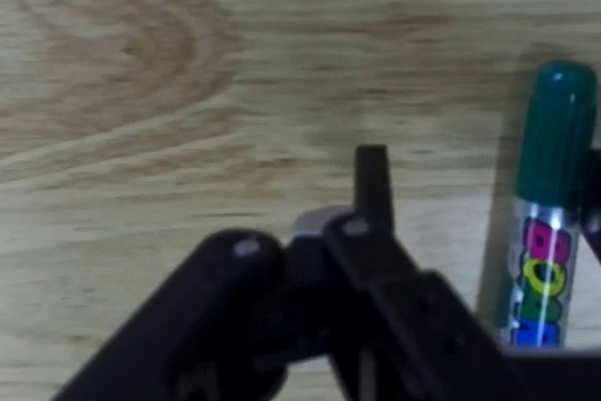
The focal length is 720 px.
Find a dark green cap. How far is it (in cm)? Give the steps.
Pixel: (559, 124)
Edges: (546, 205), (570, 62)
Span in the image = sqrt((570 - 546)^2 + (205 - 62)^2) = 145 px
Physical span: about 3.5 cm
Depth = focal length * physical span / span in the image = 720 * 3.5 / 145 = 17.4 cm
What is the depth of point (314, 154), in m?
0.19
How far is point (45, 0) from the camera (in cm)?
17.9
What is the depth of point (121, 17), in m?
0.18
